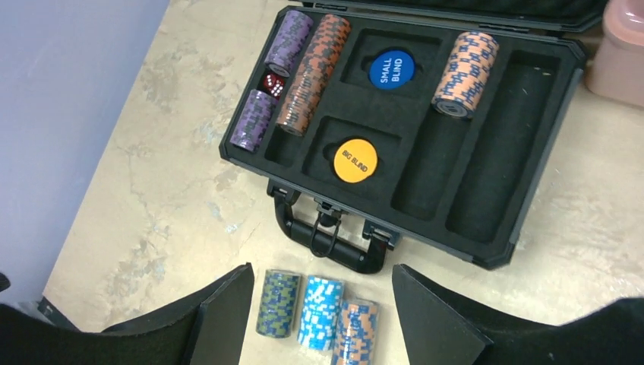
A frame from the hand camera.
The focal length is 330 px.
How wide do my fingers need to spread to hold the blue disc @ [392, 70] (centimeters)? 4.8 cm
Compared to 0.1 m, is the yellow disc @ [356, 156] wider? no
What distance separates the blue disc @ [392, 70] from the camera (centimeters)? 35.5 cm
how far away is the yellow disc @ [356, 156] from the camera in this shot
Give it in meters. 0.349 m
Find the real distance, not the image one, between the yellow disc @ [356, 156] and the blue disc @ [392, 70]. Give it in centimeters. 10.1 cm
